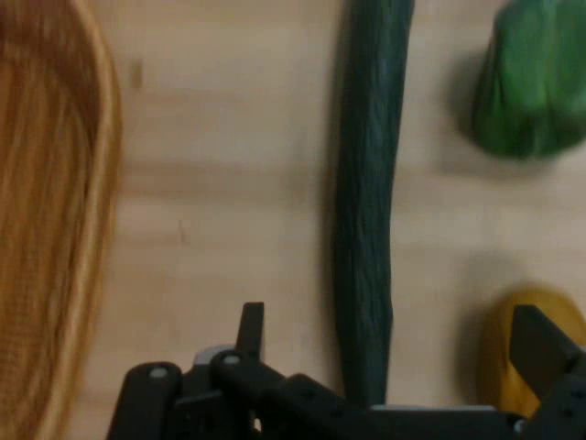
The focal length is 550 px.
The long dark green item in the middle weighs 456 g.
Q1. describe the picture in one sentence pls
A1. A black gripper is over a pale wooden surface with a long dark green cucumber, a green pepper, a yellow-orange rounded item and part of a brown wicker basket.

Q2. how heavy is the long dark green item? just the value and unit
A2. 456 g

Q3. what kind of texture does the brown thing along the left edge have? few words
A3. Woven, wicker-like

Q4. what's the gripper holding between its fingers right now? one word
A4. Nothing

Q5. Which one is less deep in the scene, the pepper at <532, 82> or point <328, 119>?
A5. The pepper at <532, 82>, I think.

